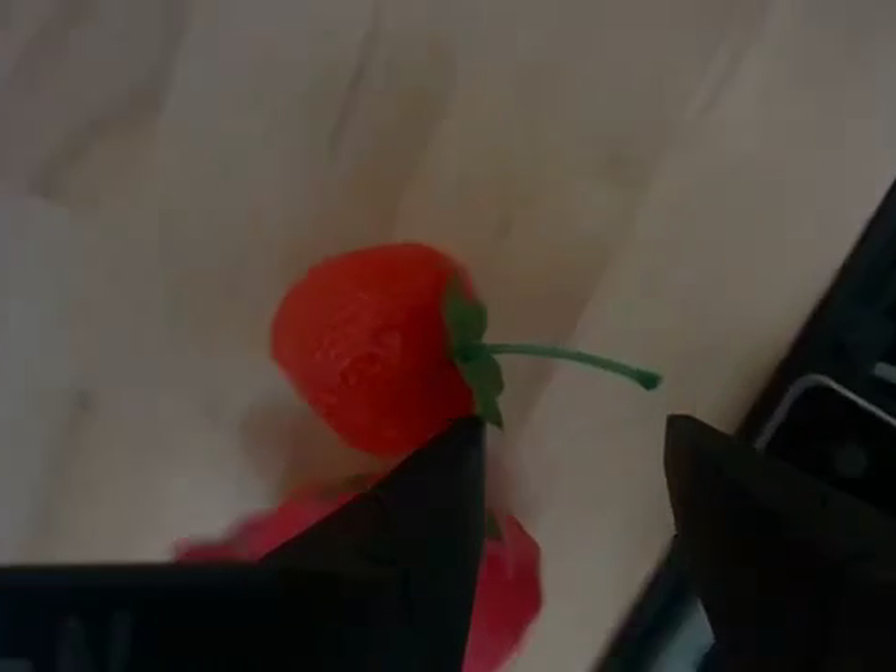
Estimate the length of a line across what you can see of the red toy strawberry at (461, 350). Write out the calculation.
Physical span ≈ 3.4 cm
Edge pixels: (435, 250), (478, 413)
Span in the image = √((478 − 435)² + (413 − 250)²) = 169 px
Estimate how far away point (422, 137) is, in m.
0.120
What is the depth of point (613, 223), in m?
0.134
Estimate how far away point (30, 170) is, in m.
0.107
